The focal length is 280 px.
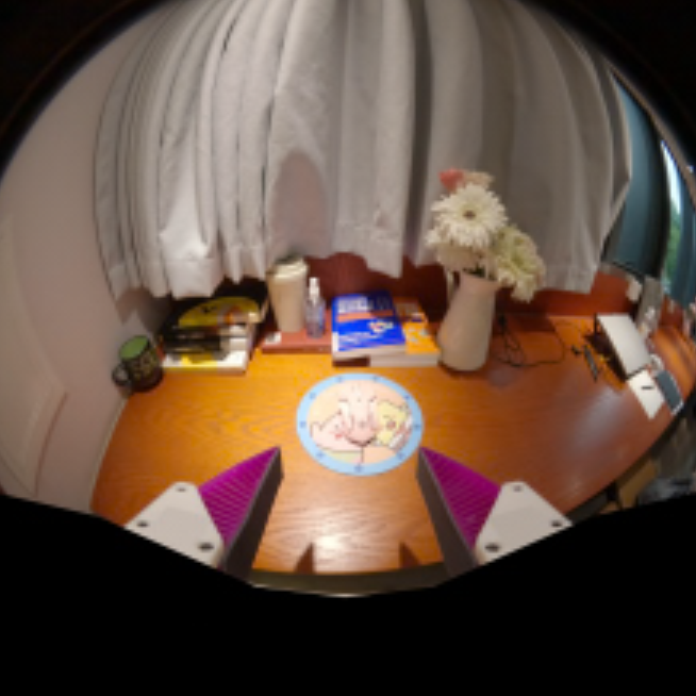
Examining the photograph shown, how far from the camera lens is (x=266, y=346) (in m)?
0.594

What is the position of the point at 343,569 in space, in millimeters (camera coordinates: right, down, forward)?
(-5, 296, 282)

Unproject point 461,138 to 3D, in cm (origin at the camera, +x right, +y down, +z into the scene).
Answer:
(21.1, -38.4, 37.1)

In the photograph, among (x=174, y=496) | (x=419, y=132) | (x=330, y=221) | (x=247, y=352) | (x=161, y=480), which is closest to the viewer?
(x=174, y=496)

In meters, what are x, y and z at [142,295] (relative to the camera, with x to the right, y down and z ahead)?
(-0.514, -0.130, 0.547)

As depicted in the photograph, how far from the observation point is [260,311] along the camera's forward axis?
1.855 ft

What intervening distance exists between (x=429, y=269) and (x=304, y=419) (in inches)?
18.54

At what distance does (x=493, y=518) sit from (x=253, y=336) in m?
0.603

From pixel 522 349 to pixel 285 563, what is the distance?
69.7 centimetres

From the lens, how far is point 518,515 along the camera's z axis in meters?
0.073

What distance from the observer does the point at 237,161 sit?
343 millimetres

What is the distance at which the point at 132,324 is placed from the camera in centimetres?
51.4

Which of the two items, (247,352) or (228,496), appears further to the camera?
(247,352)

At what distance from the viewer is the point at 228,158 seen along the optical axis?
0.331 metres

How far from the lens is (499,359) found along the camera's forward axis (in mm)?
598

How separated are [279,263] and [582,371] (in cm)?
81.3

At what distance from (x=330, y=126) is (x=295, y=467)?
1.943 ft

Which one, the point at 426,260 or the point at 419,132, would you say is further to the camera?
the point at 426,260

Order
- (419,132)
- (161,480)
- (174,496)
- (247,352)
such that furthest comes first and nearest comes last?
(247,352) → (419,132) → (161,480) → (174,496)

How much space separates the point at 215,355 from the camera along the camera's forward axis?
1.834 ft

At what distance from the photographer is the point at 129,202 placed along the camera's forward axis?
0.362 meters

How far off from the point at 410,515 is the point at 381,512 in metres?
0.042

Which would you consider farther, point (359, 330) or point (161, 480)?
point (359, 330)
